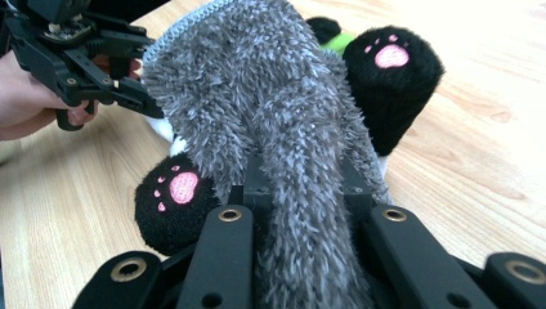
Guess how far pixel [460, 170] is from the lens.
Around 21.2 cm.
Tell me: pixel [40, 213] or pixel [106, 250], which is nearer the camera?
Pixel [106, 250].
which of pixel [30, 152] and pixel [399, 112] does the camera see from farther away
Pixel [30, 152].
